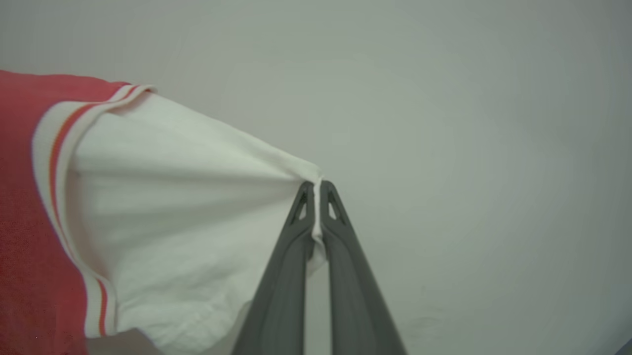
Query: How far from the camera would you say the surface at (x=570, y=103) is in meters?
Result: 0.340
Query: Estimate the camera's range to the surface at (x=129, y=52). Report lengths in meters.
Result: 0.218
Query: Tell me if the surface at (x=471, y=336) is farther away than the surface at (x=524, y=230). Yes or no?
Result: Yes.
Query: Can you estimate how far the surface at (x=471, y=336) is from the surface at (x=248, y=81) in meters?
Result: 0.556
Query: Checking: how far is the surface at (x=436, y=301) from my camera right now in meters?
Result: 0.380
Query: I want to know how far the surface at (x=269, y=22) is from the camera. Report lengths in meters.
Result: 0.231
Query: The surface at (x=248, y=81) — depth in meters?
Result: 0.241
